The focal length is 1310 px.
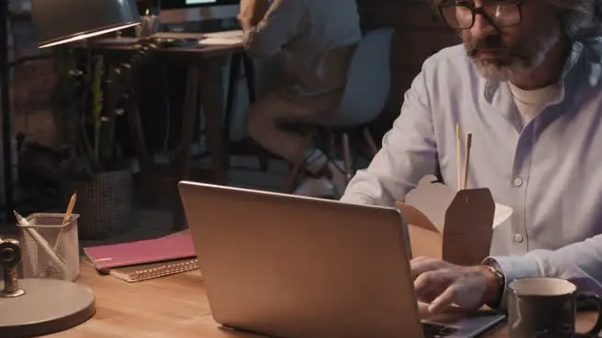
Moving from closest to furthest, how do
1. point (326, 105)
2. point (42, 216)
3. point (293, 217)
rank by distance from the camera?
point (293, 217) → point (42, 216) → point (326, 105)

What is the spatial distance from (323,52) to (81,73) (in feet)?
3.40

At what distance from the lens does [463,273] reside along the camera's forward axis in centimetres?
182

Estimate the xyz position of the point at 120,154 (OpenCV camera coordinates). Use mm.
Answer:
(-782, -64, 5672)

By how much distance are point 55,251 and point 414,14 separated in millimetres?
5503

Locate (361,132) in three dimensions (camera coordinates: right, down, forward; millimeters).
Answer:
(301, -182, 6497)

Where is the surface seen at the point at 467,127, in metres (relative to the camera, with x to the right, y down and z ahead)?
(0.30, -0.07, 2.31)

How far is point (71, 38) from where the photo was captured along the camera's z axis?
1787 mm

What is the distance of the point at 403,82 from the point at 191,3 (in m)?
1.89

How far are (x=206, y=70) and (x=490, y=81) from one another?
323cm

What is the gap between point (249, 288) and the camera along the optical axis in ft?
5.66

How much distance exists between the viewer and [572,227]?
2.17 meters

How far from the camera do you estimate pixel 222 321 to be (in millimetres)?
1800

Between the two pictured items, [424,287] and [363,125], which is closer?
[424,287]

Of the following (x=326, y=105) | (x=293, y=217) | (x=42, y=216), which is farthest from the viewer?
(x=326, y=105)

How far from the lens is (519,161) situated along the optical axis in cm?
222

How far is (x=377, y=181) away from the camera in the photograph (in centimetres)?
234

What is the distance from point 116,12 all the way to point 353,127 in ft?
13.1

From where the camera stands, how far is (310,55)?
561cm

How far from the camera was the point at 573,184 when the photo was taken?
7.08 feet

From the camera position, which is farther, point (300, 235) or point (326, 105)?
point (326, 105)

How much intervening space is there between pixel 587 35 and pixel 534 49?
12cm
